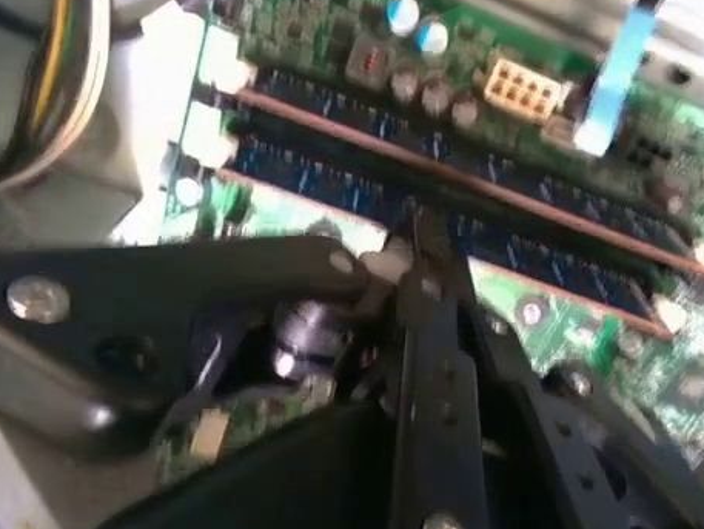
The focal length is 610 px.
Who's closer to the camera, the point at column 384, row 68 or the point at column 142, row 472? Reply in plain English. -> The point at column 142, row 472.
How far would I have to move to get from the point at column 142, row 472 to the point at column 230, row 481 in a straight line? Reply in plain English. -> Somewhere around 0.4 in.
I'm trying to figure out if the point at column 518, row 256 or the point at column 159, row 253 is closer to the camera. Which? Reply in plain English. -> The point at column 159, row 253 is closer to the camera.
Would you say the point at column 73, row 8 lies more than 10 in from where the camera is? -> no
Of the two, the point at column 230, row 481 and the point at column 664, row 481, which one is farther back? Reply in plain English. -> Looks like the point at column 664, row 481.
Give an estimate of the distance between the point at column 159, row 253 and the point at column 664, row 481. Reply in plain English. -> I'd say 3.3 in.
